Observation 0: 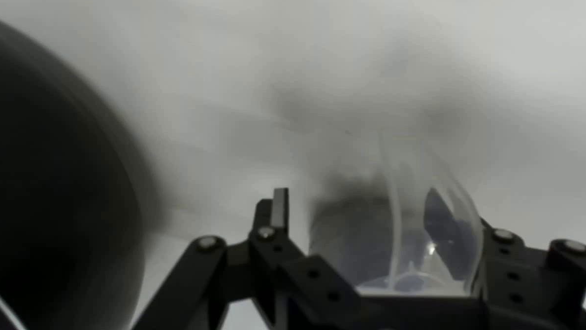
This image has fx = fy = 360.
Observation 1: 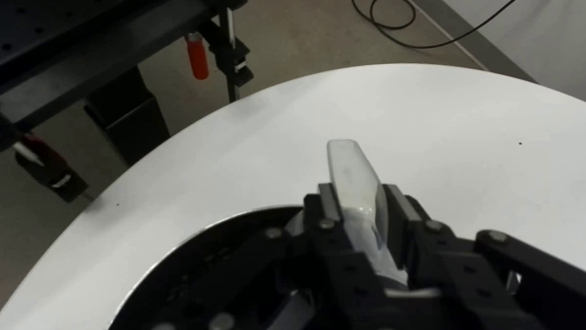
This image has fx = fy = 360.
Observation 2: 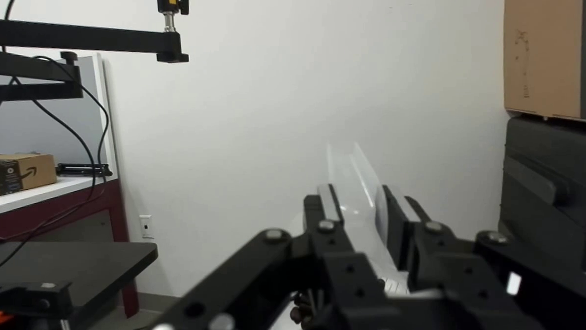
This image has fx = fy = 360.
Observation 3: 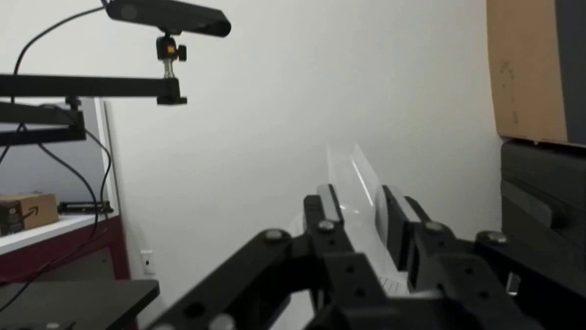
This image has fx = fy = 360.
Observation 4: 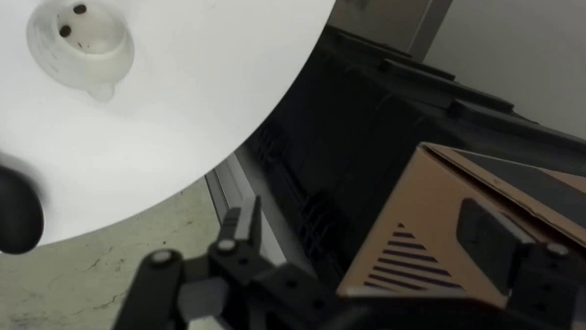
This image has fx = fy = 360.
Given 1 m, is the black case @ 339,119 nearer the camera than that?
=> Yep.
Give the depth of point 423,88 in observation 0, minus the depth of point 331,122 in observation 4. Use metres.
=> -0.514 m.
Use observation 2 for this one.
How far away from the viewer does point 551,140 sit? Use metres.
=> Roughly 0.849 m.
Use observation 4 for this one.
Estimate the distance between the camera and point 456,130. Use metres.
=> Roughly 0.512 m.
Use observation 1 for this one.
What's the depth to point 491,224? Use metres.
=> Roughly 0.379 m.
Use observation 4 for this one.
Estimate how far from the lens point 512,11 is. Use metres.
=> Roughly 1.047 m.
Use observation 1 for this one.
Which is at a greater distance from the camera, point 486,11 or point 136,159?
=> Point 486,11.
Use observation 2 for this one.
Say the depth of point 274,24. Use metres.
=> Roughly 1.311 m.
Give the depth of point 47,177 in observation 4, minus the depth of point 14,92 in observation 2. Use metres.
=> -0.074 m.
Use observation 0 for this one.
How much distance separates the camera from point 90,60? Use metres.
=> Roughly 0.174 m.
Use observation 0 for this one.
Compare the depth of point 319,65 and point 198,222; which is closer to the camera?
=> Point 319,65.
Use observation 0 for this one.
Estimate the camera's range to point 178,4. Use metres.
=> Roughly 0.161 m.
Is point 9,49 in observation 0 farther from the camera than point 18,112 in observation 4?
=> Nope.
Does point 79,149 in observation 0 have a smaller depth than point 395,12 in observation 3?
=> Yep.
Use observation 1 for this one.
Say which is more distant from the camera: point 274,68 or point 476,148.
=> Point 274,68.
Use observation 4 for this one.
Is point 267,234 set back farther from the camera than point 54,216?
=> Yep.
